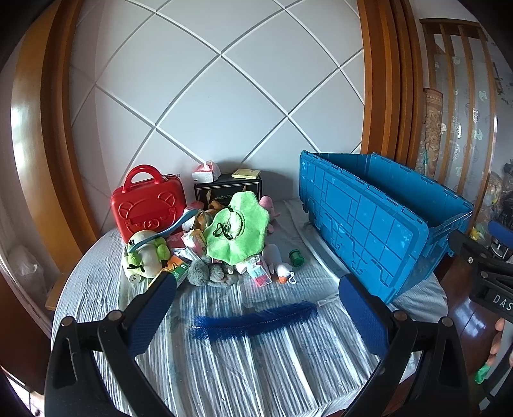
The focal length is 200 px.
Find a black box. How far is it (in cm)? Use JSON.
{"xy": [221, 190], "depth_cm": 78.4}
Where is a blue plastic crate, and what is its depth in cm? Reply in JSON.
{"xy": [387, 219], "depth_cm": 34.7}
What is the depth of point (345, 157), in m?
0.770
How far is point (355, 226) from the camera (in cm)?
46.2
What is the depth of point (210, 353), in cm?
36.6
